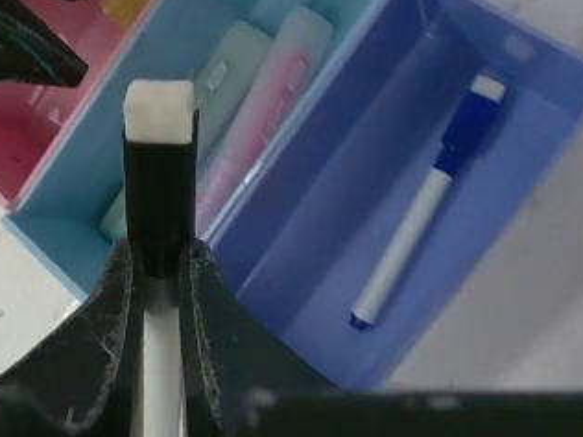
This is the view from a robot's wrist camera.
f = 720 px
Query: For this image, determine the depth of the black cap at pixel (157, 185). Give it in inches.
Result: ~5.0 in.
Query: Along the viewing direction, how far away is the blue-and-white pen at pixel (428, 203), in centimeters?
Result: ~29.5 cm.
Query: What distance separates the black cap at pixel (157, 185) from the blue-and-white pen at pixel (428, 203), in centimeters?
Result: ~18.5 cm.
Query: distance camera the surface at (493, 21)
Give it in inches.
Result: ~9.5 in.
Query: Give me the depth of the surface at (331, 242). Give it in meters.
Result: ~0.312 m.
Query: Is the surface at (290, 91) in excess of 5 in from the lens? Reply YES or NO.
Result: YES.
